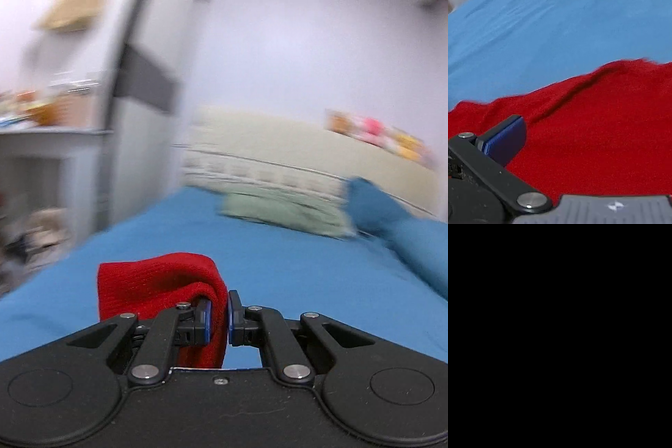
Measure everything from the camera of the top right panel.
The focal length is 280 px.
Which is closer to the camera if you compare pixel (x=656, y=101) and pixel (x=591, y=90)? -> pixel (x=656, y=101)
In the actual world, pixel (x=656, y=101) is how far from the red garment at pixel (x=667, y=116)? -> roughly 1.2 in
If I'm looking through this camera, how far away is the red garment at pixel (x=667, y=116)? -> roughly 10.9 in
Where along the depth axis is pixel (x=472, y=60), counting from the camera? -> roughly 19.7 in
